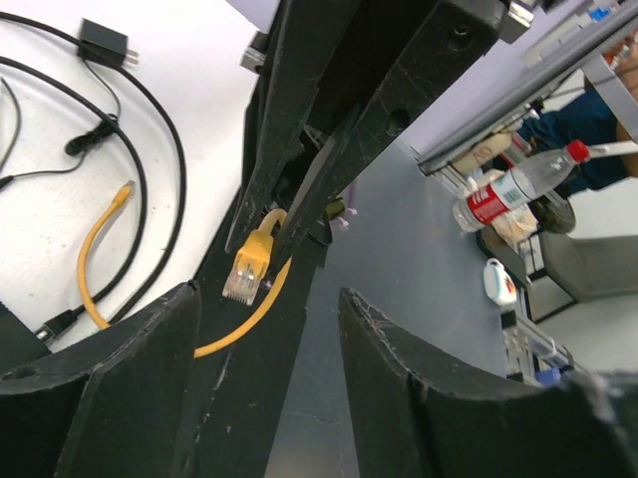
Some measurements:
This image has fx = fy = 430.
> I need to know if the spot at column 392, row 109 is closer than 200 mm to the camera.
yes
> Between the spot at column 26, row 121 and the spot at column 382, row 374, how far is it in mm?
roughly 427 mm
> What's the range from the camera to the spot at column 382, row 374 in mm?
roughly 84 mm
